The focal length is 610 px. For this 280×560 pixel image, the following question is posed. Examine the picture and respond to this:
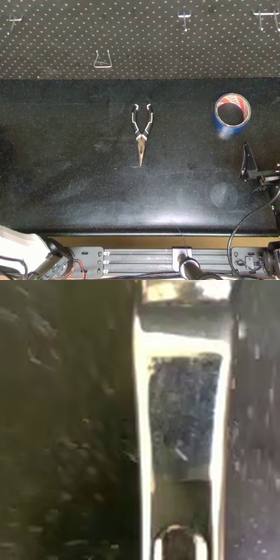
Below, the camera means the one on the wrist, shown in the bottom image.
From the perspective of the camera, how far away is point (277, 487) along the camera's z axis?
119mm

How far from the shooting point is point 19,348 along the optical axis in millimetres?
123

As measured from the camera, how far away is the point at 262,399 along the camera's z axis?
0.120m

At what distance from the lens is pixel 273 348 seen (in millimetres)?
120

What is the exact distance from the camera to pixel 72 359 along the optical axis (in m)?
0.122

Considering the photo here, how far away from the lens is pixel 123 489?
121 millimetres

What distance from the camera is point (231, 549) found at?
0.392ft

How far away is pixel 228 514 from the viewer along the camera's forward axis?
12.0cm

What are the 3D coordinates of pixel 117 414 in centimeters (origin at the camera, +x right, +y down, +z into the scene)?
(-0.4, -0.1, 12.2)

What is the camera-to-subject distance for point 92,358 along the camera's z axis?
122mm

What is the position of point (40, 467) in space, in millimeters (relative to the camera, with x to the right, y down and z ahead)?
(-20, 9, 122)
